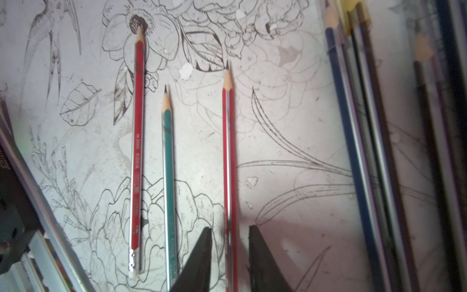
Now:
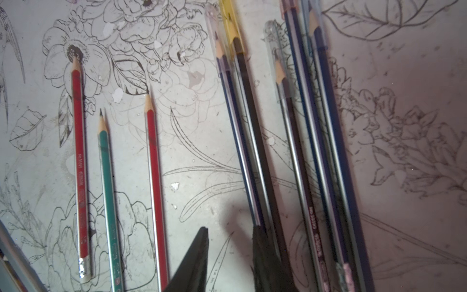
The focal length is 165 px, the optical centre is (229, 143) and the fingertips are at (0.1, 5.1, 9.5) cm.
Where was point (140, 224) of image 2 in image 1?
[203, 221]
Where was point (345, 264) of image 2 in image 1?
out of view
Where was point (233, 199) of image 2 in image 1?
[333, 206]
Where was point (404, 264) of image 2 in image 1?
out of view
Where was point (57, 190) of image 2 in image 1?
[107, 171]
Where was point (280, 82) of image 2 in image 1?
[426, 61]
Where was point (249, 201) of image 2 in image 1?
[363, 211]
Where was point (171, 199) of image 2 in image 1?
[246, 196]
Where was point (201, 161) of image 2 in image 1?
[289, 155]
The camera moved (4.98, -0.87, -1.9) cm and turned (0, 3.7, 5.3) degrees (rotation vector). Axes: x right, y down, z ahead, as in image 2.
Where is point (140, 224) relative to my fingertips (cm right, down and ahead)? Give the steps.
In image 1: (203, 221)
Lens distortion: small
With the camera's turn undone = (203, 221) rotated by (0, -3.7, -5.3) degrees = (199, 224)
Parallax in x = 199 - 140 = 59 px
Pixels from centre = 199 - 229 = -30 px
Depth = (focal length × move right - pixels from centre × move ahead) / parallax = (165 × 4.98 - (-30) × (-1.9)) / 59 = (821.7 - 57) / 59 = 764.7 / 59 = 13.0 cm
Right of the camera ≈ -7.0 cm
Down from the camera ≈ 6.0 cm
Offset = (right, down, depth) - fingertips = (-7.0, 6.0, 13.0) - (0.1, 5.1, 9.5) = (-7.1, 0.9, 3.5) cm
Between the fingers? no
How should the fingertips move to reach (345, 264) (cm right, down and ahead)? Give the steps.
In image 1: out of view, so can't triangulate
Depth ≈ 8.7 cm
Right of the camera ≈ 6.2 cm
Down from the camera ≈ 6.0 cm
Offset = (right, down, depth) - fingertips = (6.2, 6.0, 8.7) - (0.1, 5.1, 9.5) = (6.1, 0.9, -0.8) cm
Between the fingers? no
